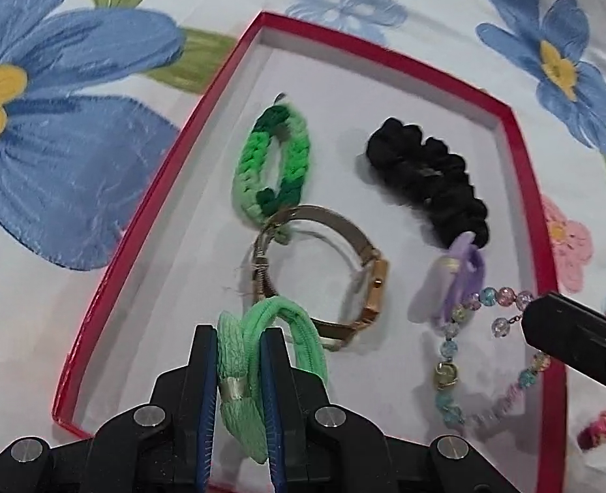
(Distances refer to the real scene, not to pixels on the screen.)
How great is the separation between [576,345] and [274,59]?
24.5 cm

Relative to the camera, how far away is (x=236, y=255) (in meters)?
0.176

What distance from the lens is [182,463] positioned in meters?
0.068

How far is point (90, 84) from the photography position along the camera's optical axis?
0.191 m

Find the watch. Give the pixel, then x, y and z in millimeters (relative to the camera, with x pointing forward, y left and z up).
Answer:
(321,279), at (185, -9, -15)

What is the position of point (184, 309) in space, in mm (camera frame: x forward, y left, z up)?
(156, 47, -25)

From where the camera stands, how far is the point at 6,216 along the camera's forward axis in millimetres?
140

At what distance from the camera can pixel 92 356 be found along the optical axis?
0.420 feet

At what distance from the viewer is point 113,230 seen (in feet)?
0.523

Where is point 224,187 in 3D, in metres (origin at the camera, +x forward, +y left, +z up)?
(0.192, 0.038, 0.029)

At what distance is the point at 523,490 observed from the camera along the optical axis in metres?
0.151

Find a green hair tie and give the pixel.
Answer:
(289, 330)

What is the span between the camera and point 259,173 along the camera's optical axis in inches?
7.75

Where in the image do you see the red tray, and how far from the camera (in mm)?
(151, 226), 162 mm

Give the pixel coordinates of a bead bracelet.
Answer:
[483, 356]

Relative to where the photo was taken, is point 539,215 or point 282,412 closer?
point 282,412

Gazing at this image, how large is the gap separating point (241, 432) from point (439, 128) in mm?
245

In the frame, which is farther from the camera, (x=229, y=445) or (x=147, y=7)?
(x=147, y=7)

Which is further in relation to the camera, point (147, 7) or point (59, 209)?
point (147, 7)

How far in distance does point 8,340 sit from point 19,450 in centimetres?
8.5

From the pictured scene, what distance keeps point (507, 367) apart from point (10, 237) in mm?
247
